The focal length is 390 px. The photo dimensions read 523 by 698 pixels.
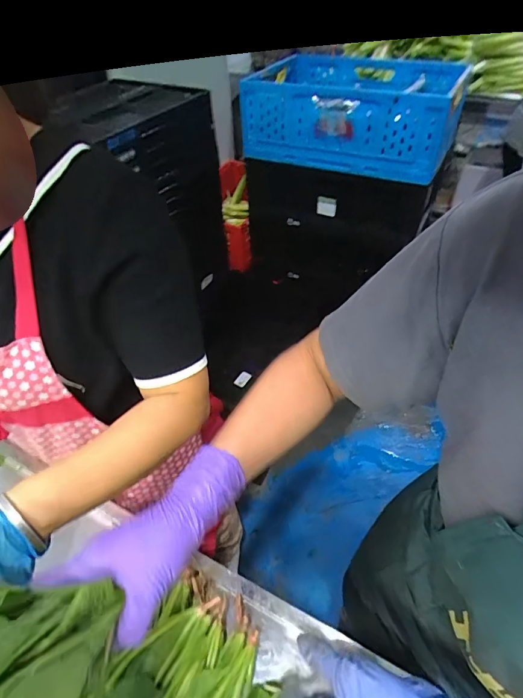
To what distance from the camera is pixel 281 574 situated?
1227mm

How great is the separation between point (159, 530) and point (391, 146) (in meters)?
1.06

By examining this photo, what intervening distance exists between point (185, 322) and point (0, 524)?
1.15 meters

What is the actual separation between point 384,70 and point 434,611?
6.791 feet

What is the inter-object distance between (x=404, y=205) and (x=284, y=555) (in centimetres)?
119.4

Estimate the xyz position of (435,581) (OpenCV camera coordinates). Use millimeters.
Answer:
(173, 230, 389)

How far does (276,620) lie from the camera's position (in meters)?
0.48

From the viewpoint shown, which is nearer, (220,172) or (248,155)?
(248,155)

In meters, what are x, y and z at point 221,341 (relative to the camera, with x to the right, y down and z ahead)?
(-0.162, -0.030, 1.589)

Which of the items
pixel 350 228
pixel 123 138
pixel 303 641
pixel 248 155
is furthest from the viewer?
pixel 350 228

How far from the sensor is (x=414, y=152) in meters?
1.01

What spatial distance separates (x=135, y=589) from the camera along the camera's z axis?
28.1 centimetres

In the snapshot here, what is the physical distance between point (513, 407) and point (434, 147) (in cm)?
102.6

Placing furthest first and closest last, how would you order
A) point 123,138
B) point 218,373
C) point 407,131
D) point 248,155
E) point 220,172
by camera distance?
1. point 220,172
2. point 218,373
3. point 248,155
4. point 407,131
5. point 123,138

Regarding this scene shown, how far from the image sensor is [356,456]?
4.806ft

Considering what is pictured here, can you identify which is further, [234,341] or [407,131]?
[234,341]

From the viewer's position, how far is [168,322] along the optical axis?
1.39 metres

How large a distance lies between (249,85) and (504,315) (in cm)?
110.7

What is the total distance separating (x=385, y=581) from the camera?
49.0cm

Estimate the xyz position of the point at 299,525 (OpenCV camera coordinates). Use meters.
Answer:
(0.125, 0.585, 1.302)

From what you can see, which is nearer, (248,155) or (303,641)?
(303,641)

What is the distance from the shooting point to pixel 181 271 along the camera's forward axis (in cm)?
147.4

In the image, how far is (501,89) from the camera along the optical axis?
172.2cm
